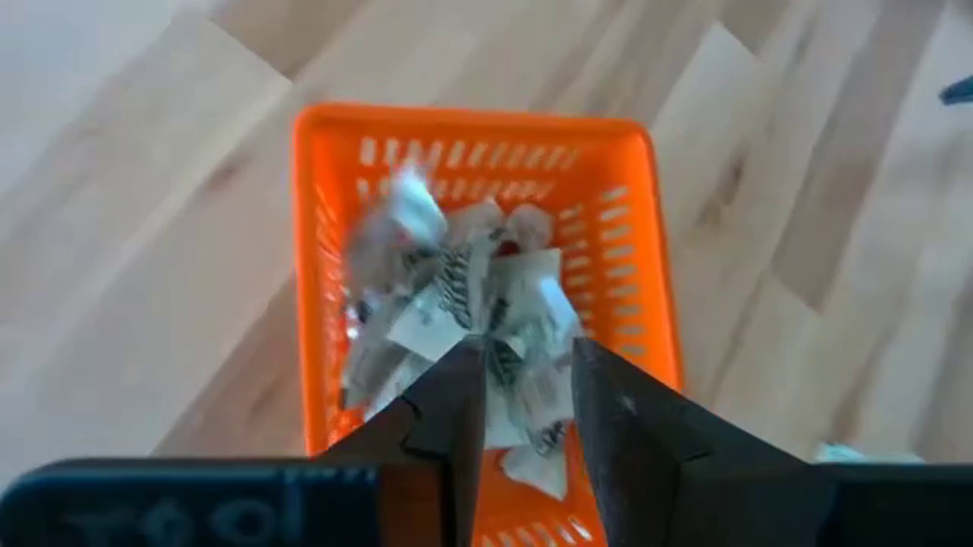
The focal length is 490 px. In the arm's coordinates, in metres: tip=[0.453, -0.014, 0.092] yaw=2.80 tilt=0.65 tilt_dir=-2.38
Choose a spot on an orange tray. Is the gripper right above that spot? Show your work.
Orange tray: pixel (566, 164)
Where the gripper would land: (448, 373)
Error right in the picture ~ 0.032 m
Error up in the picture ~ 0.072 m
Picture right, in the arm's axes = (cos(yaw), sin(yaw)) = (cos(2.80), sin(2.80)) = (-0.942, 0.335)
Picture up, in the arm's axes = (-sin(yaw), cos(yaw)) = (-0.335, -0.942)
Move = error right * picture right + error up * picture up = 0.032 * (-0.942, 0.335) + 0.072 * (-0.335, -0.942) = (-0.054, -0.057) m
Goal = tip + move = (0.453, -0.014) + (-0.054, -0.057) = (0.399, -0.071) m
Distance to move = sqrt((-0.054)**2 + (-0.057)**2) = 0.079 m
Lined up (within 0.02 m)? 0.079 >= 0.02, so no
